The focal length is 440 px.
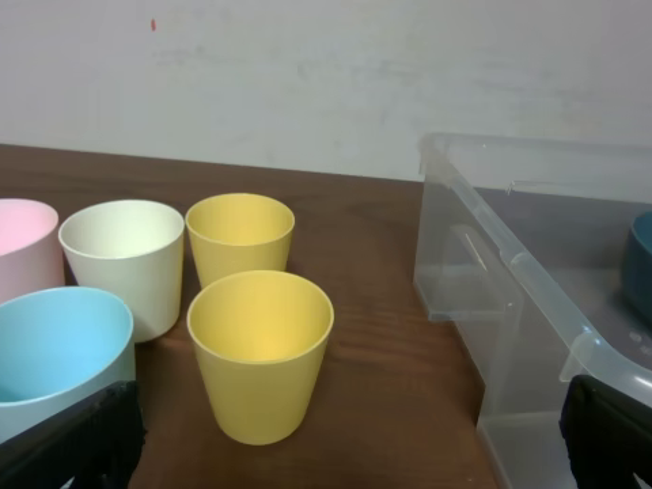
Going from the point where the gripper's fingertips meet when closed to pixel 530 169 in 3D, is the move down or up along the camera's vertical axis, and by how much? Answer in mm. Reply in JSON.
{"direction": "up", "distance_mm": 101}

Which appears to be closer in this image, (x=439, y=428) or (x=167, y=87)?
(x=439, y=428)

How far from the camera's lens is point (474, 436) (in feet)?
0.913

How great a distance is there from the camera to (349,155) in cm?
59.2

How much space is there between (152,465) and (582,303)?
37.4 centimetres

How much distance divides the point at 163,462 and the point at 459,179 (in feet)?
0.815

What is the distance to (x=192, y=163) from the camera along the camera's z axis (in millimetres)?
599

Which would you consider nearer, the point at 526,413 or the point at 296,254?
the point at 526,413

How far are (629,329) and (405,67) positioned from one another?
0.371 meters

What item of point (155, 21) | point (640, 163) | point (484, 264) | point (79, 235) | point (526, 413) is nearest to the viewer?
point (526, 413)

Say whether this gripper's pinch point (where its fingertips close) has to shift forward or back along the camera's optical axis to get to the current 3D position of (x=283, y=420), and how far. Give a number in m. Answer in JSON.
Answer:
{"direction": "forward", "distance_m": 0.158}

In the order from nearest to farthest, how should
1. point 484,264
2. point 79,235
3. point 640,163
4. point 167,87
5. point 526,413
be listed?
point 526,413 < point 484,264 < point 79,235 < point 640,163 < point 167,87

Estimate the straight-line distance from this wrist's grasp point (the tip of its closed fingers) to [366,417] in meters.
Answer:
0.207

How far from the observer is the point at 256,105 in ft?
1.839

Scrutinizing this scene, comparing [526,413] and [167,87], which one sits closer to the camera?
[526,413]

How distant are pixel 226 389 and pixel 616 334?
13.05 inches

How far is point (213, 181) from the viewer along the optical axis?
1.828ft

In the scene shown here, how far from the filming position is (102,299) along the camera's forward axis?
23.9 cm

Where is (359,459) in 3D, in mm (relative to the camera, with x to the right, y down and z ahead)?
(20, 128, 260)

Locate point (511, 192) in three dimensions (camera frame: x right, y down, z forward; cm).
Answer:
(16.9, -4.8, 39.4)

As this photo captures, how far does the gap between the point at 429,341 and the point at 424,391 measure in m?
0.053

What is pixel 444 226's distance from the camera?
336 mm

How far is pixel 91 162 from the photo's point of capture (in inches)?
22.58

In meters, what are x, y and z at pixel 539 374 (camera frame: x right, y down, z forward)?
(0.107, 0.065, 0.215)

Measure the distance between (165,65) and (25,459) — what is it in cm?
55.6

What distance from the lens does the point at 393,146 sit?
584 millimetres

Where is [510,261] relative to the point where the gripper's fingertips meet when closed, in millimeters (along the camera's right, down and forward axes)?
(89, -25, 122)
